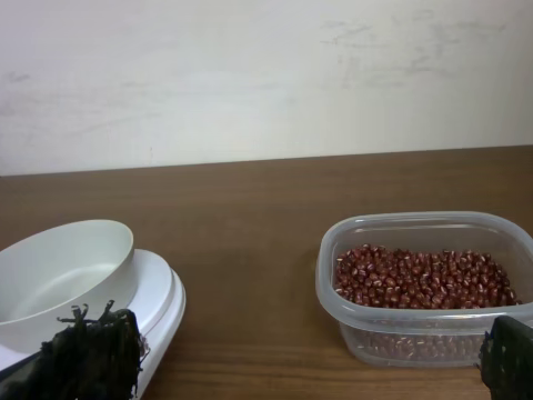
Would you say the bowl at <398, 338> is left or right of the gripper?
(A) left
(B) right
(B)
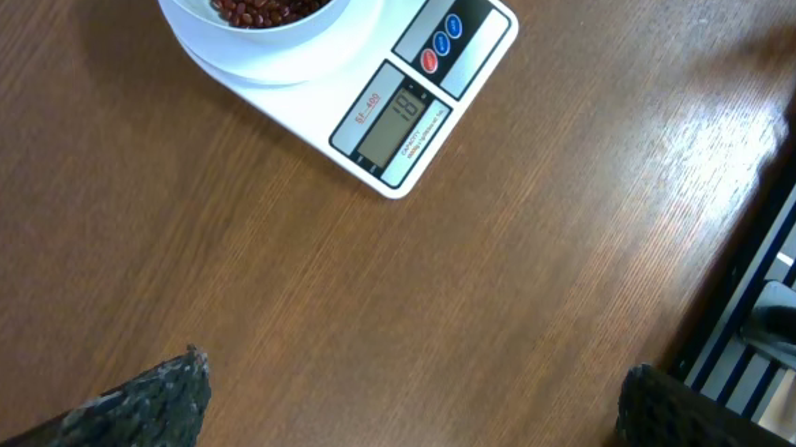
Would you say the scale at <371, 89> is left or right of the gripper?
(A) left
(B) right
(A)
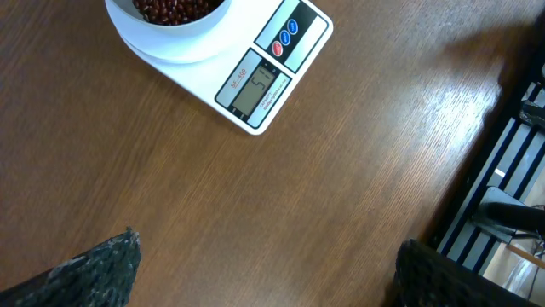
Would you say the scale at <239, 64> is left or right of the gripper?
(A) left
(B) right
(A)
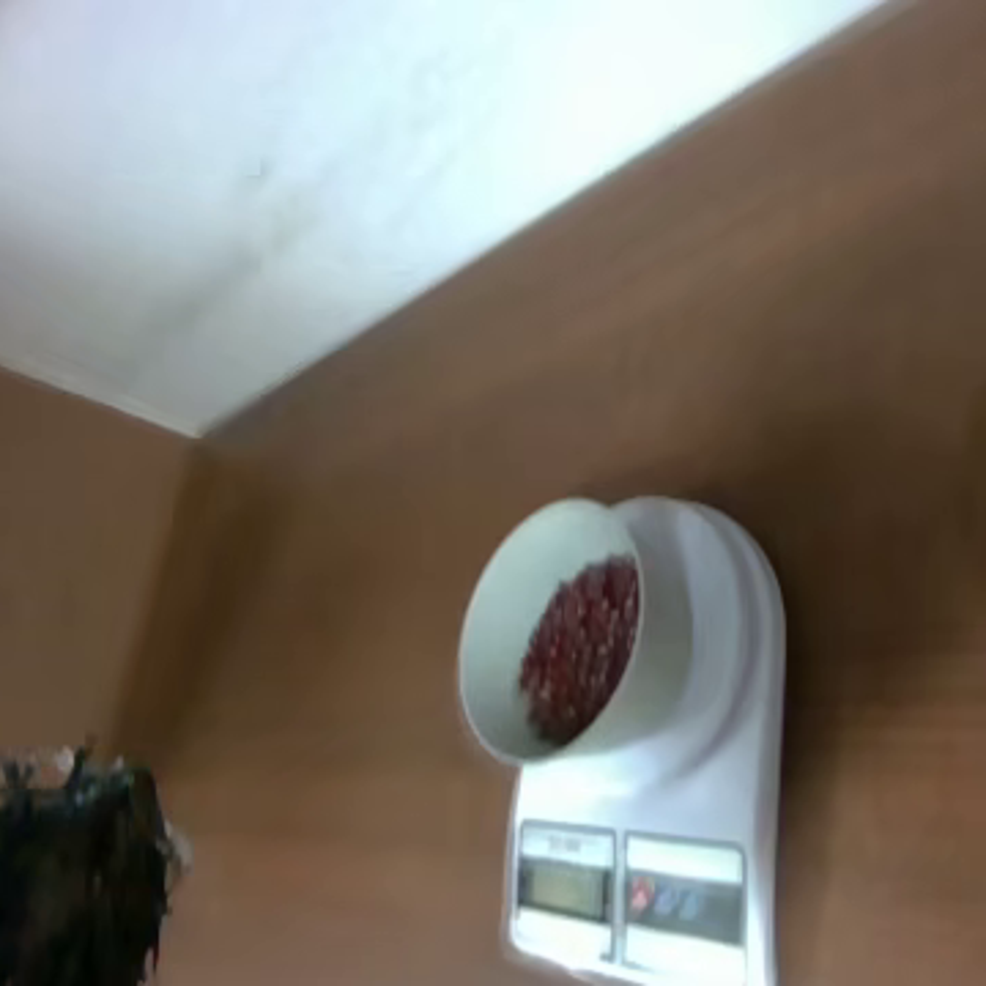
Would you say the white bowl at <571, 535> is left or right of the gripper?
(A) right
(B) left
(B)
